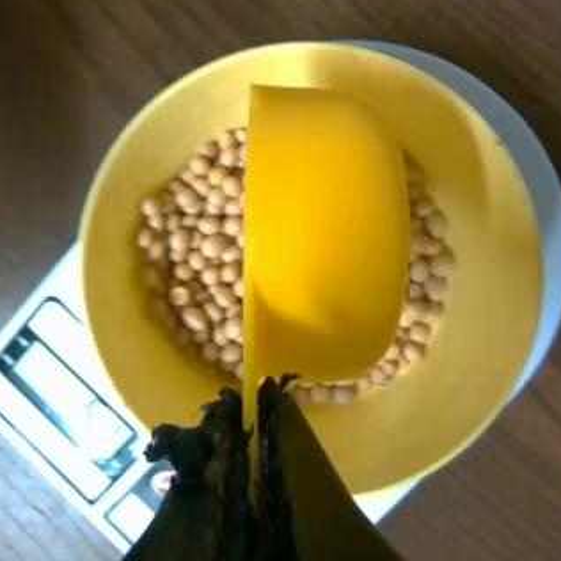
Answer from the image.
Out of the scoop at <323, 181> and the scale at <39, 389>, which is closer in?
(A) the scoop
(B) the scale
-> (A) the scoop
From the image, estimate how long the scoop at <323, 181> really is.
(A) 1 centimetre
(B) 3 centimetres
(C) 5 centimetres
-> (C) 5 centimetres
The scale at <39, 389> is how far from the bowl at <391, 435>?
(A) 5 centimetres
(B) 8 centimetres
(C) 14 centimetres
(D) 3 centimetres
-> (C) 14 centimetres
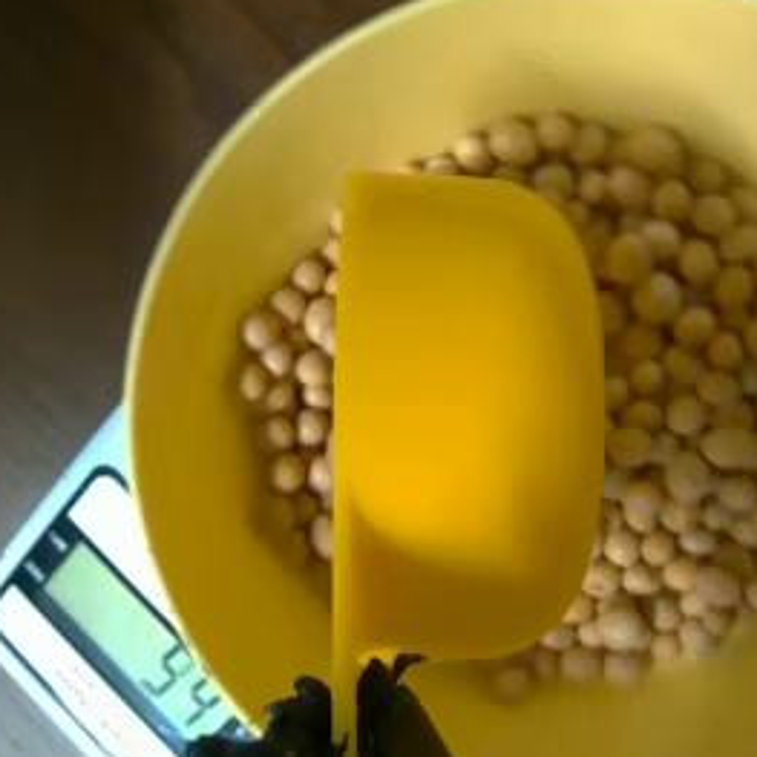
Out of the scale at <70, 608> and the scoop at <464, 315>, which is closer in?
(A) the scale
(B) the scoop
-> (B) the scoop
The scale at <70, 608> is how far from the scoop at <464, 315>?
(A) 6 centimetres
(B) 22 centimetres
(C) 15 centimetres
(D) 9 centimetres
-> (C) 15 centimetres
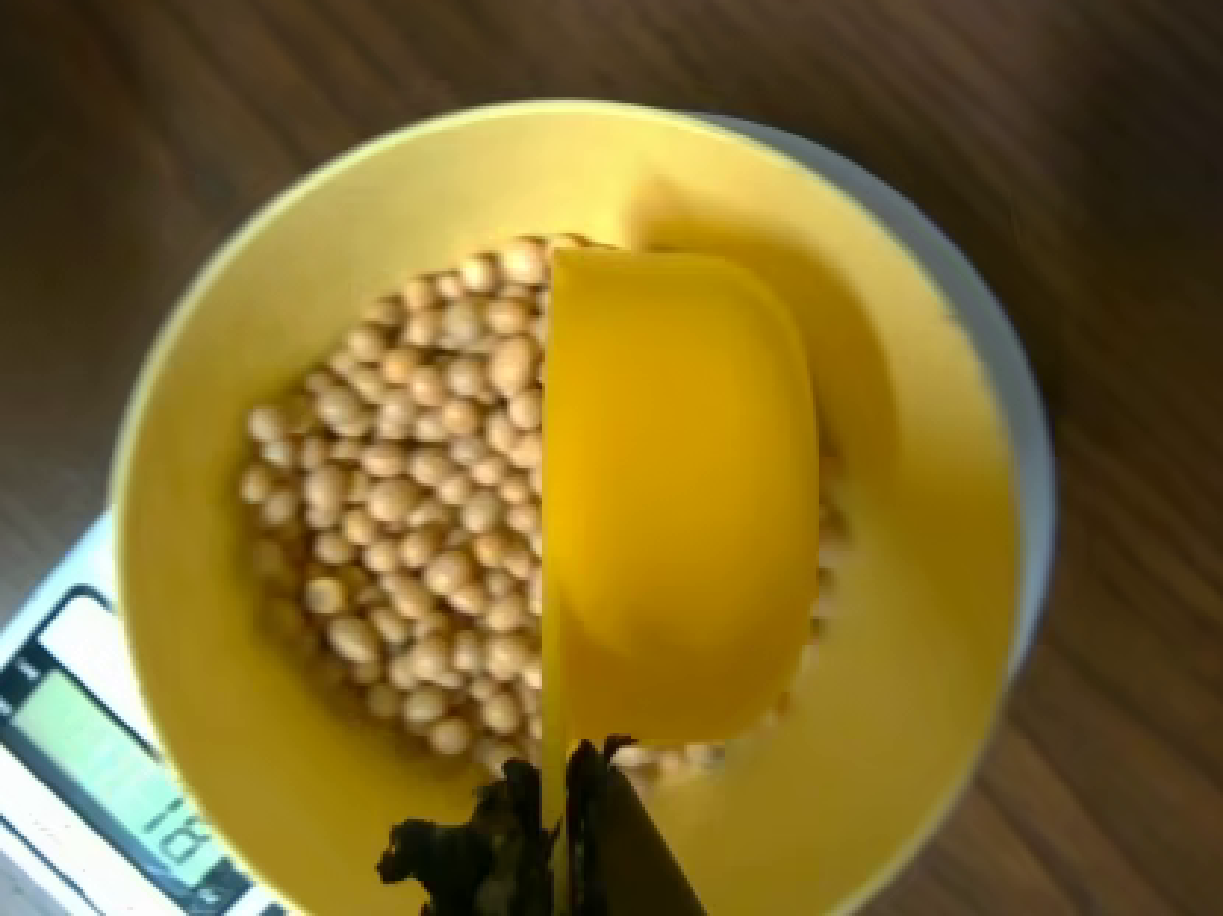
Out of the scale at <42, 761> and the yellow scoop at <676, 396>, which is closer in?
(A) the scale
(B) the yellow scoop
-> (B) the yellow scoop
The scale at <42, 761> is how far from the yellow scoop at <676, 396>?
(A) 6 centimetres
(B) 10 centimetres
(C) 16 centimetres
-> (C) 16 centimetres
